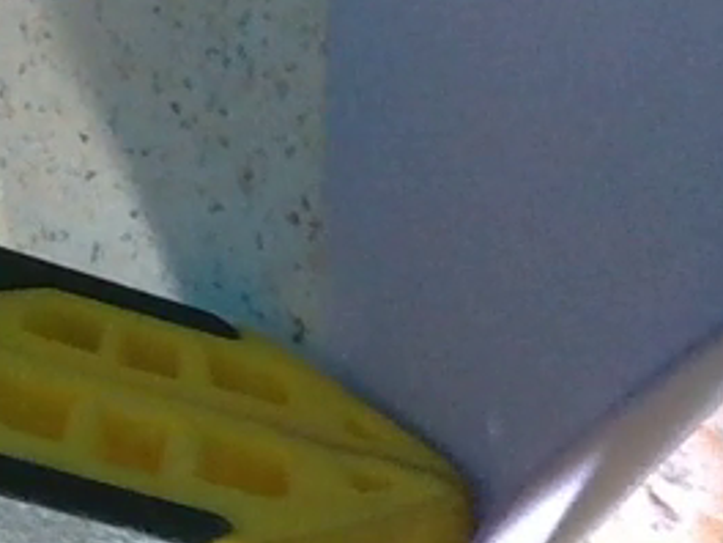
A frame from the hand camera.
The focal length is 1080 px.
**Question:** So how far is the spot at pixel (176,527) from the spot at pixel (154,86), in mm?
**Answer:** About 101 mm, straight-line.

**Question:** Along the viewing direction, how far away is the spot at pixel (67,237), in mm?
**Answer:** Roughly 203 mm from the viewpoint.

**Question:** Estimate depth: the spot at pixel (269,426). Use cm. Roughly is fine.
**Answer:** Looks like 12 cm.

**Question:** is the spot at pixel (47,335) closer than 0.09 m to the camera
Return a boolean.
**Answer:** false

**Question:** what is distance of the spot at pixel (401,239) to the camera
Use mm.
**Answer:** I'd estimate 138 mm.

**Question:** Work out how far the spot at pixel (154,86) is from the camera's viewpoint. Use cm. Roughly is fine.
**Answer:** 18 cm, roughly.

